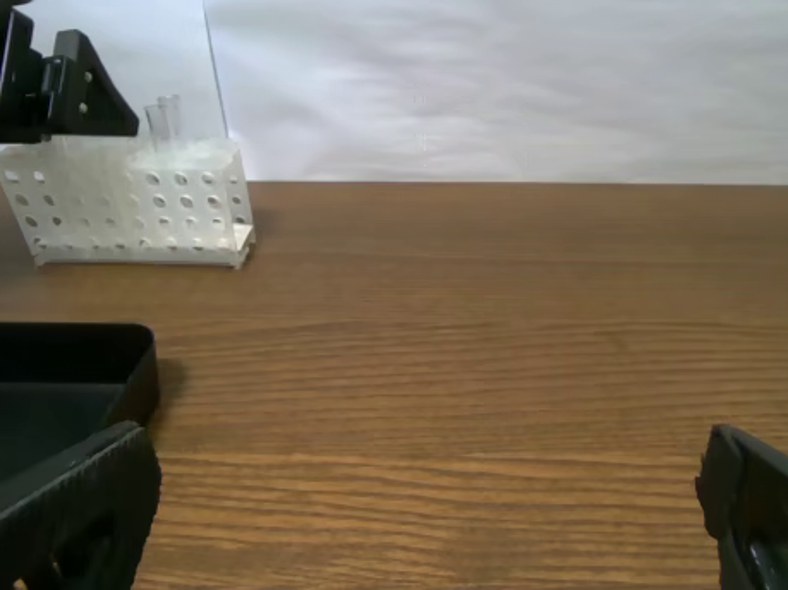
Input: How far ahead of your fingertips is the black tray at (0, 391), counting only the way the gripper faces? [inches] No need to be exact. Leave out the unit.
Output: 8
Input: Which way is the black tray at (0, 391) from the gripper, left or right?
Output: left
